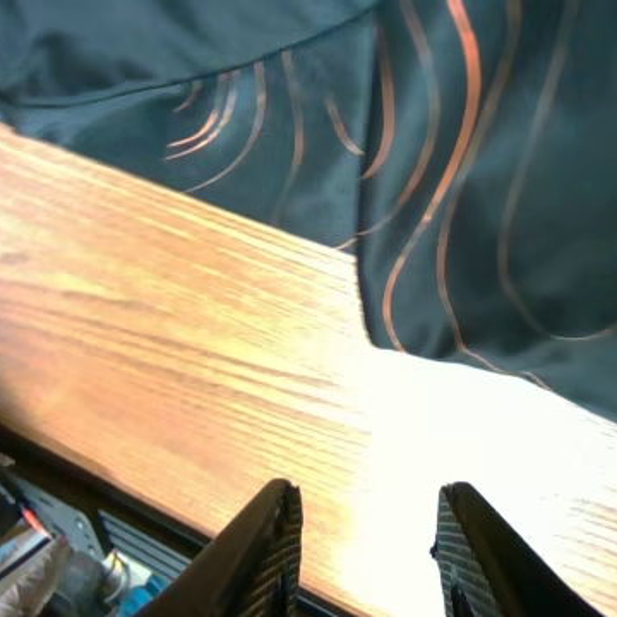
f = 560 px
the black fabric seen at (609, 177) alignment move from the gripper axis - right by 5.6 cm, then up by 4.5 cm
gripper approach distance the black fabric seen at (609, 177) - 5.8 cm
